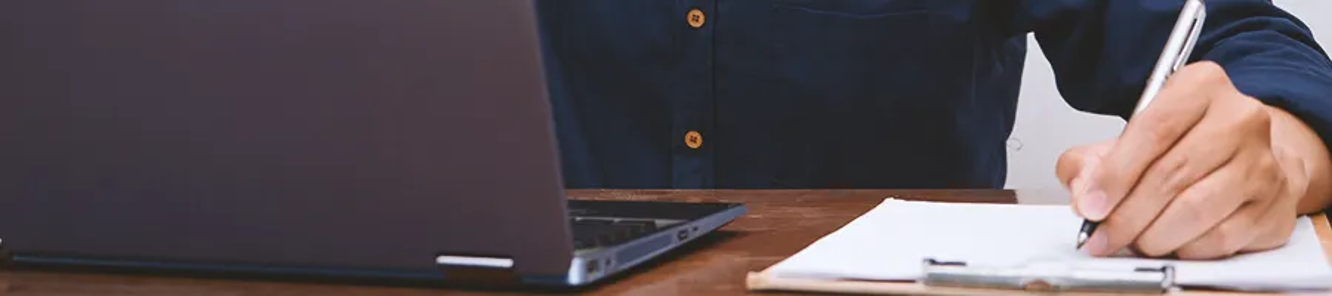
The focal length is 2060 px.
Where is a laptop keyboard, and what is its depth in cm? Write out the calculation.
Location: (609, 231)
Endpoints: (573, 233), (656, 227)
Span in pixels = sqrt((656 - 573)**2 + (233 - 227)**2) = 83 px
Actual span ~ 4.0 cm
Distance from the camera = focal length * actual span / span in pixels = 2060 * 4.0 / 83 = 99.3 cm
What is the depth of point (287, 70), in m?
0.874
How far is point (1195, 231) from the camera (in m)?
0.975
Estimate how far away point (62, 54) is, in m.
0.913
